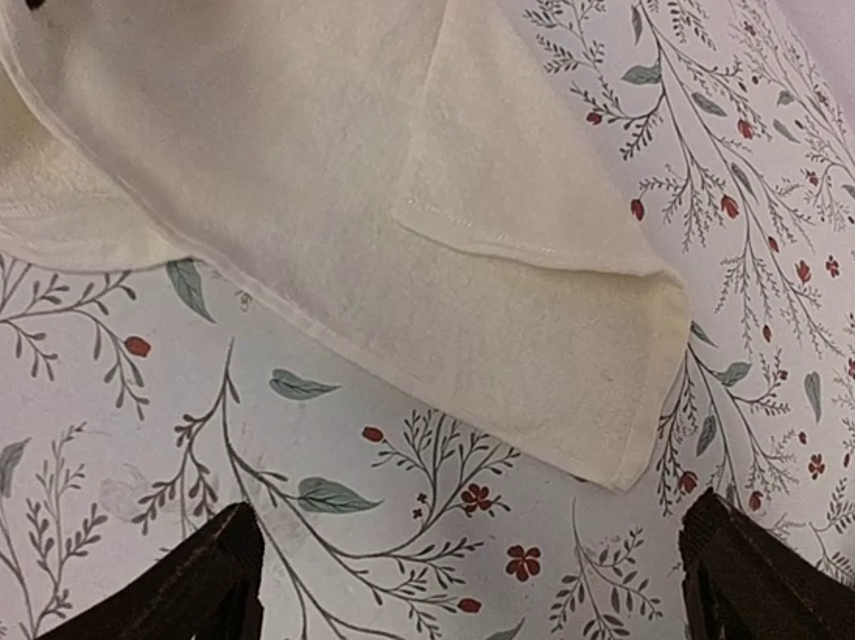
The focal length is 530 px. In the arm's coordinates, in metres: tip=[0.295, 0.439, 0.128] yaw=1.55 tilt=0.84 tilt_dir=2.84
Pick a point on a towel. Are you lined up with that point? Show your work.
Towel: pixel (324, 119)
Where the gripper would land if lowered vertically: (390, 494)
Gap right in the picture ≈ -0.035 m
Gap up in the picture ≈ 0.161 m
Picture right, in the arm's axes = (cos(yaw), sin(yaw)) = (cos(1.55), sin(1.55)) = (0.021, 1.000)
Picture up, in the arm's axes = (-sin(yaw), cos(yaw)) = (-1.000, 0.021)
Move = gap right * picture right + gap up * picture up = -0.035 * (0.021, 1.000) + 0.161 * (-1.000, 0.021) = (-0.162, -0.032) m
Target = tip + move = (0.295, 0.439) + (-0.162, -0.032) = (0.133, 0.407) m
Distance to move = sqrt((-0.162)^2 + (-0.032)^2) = 0.165 m
Lined up (within 0.02 m)? 0.165 >= 0.02, so no
